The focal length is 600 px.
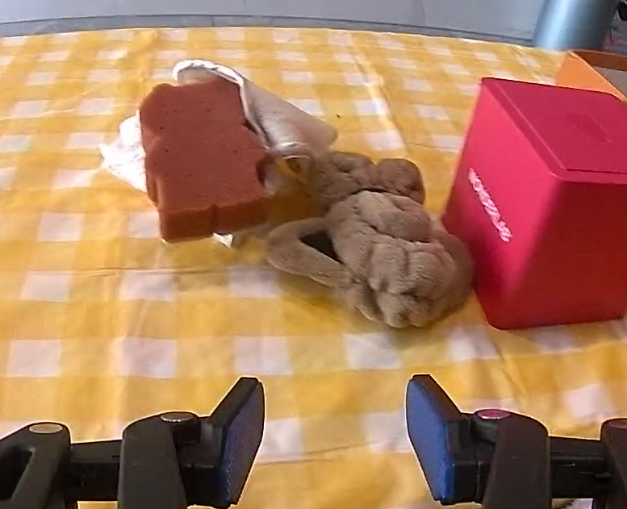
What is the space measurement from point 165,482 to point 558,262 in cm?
30.5

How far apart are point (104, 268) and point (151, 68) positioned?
28.9 centimetres

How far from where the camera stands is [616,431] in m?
0.091

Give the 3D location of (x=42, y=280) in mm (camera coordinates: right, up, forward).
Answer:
(-171, -16, 354)

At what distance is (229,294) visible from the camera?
1.201ft

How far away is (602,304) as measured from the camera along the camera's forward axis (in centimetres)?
37.4

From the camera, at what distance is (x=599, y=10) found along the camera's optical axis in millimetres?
1718

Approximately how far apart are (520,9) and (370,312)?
193.6cm

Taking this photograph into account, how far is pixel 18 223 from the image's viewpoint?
1.272ft

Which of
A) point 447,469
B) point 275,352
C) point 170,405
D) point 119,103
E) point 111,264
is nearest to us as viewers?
point 447,469

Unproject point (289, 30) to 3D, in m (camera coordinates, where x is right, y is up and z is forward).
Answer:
(-0.030, 0.267, 0.686)

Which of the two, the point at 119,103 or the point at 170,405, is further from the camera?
the point at 119,103

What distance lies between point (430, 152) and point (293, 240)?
0.206m

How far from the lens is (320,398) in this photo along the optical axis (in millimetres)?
319

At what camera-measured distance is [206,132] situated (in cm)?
37.0

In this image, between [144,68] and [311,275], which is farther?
[144,68]

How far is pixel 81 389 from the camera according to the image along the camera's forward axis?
302 mm

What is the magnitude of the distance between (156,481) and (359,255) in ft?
0.886

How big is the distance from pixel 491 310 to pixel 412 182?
0.101 meters

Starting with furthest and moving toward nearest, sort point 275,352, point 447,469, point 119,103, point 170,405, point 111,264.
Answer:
point 119,103 > point 111,264 > point 275,352 > point 170,405 > point 447,469

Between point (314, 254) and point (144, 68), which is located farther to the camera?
point (144, 68)

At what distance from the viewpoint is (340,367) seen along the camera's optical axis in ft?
1.104

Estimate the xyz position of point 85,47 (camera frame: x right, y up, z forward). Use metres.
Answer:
(-0.253, 0.227, 0.604)
